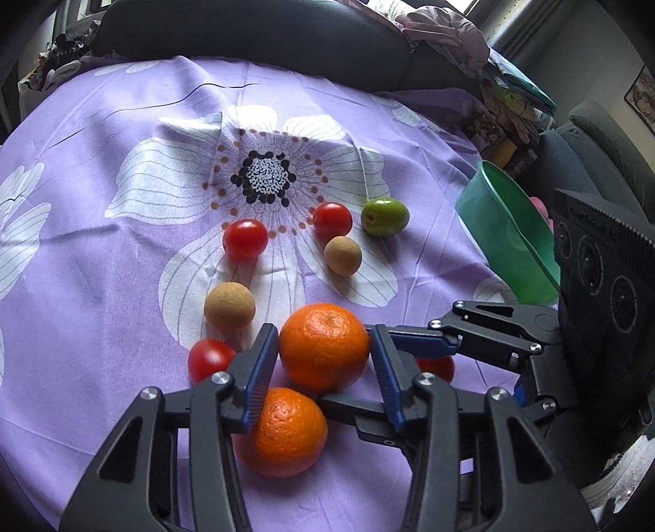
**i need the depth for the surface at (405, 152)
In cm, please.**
31.6

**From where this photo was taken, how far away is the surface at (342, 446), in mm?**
103

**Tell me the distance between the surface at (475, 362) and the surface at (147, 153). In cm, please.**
28.4

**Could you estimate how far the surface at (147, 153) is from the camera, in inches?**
4.9

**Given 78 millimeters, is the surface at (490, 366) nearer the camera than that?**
Nope

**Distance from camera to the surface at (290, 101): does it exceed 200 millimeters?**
Yep

